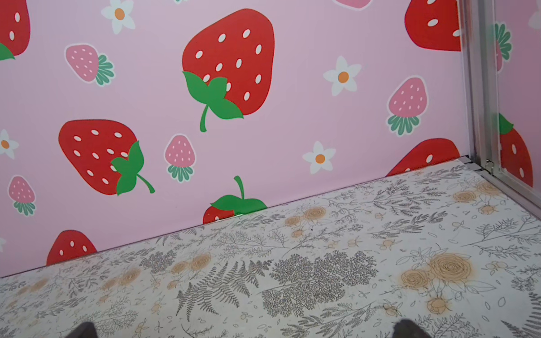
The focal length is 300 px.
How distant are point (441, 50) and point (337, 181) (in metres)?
0.276

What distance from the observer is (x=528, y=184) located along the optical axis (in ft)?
1.665

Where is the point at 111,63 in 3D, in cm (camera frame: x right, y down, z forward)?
(-30.6, -19.0, 55.5)

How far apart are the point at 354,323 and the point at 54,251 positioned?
74.6 centimetres

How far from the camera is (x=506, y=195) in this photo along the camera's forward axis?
0.447m

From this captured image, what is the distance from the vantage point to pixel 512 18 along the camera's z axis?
17.34 inches

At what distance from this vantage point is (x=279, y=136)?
23.38 inches

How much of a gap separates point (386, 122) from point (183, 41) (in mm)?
399

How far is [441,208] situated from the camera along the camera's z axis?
17.96 inches

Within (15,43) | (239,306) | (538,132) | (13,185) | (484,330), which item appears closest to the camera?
(484,330)

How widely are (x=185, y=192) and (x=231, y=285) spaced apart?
0.866 feet

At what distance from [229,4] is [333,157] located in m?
0.324

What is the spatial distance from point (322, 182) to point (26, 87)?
63.1 centimetres

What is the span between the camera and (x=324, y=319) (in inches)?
13.85

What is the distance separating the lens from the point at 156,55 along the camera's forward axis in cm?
54.6

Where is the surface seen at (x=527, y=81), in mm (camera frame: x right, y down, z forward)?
(355, -114, 448)

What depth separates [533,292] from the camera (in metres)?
0.313

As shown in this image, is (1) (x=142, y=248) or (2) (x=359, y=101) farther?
(1) (x=142, y=248)

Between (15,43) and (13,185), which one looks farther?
(13,185)

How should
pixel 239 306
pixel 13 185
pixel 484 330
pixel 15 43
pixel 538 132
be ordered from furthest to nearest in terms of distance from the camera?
1. pixel 13 185
2. pixel 15 43
3. pixel 538 132
4. pixel 239 306
5. pixel 484 330

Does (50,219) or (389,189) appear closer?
(389,189)

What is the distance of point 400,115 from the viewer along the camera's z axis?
0.572m

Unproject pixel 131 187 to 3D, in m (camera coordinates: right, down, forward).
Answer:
(-0.311, 0.038, 0.649)
